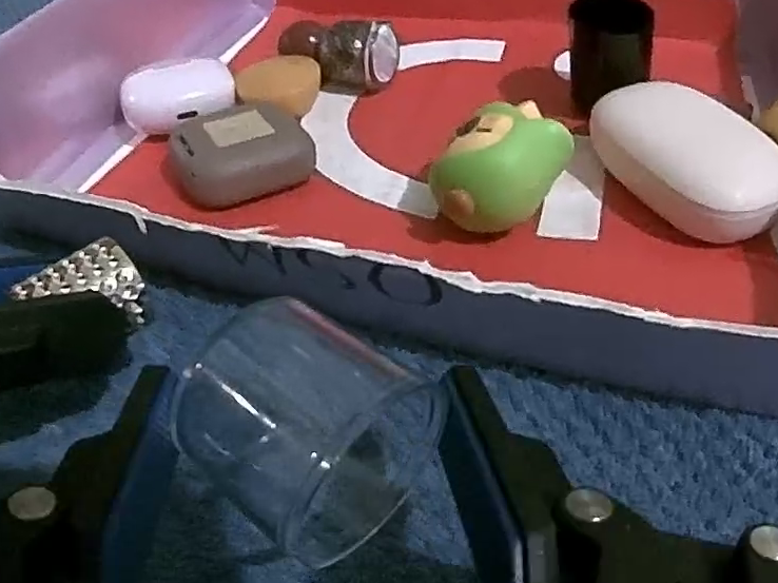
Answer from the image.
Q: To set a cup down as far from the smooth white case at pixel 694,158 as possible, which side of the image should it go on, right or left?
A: Left.
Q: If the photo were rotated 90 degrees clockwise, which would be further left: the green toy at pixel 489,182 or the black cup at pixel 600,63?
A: The green toy.
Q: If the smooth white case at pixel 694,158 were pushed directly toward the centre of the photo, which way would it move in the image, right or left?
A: Left.
